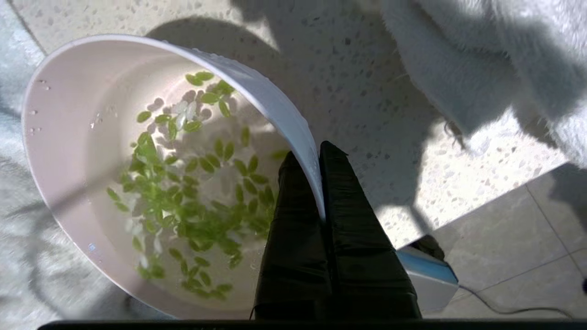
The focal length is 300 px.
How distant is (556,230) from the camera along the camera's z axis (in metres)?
1.172

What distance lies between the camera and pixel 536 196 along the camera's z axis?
1.127 m

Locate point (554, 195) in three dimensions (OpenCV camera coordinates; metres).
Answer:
(1.001, 0.106, 1.124)

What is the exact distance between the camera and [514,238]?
120.0 centimetres

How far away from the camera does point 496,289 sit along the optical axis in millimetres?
1294

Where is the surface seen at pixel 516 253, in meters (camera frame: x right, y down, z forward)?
(0.930, 0.358, 1.225)

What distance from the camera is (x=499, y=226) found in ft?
3.903

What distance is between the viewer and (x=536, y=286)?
4.160ft

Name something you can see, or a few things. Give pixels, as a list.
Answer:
- pale bowl (60, 151)

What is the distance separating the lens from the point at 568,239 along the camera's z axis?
117.9cm

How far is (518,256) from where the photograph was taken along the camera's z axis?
4.032 feet
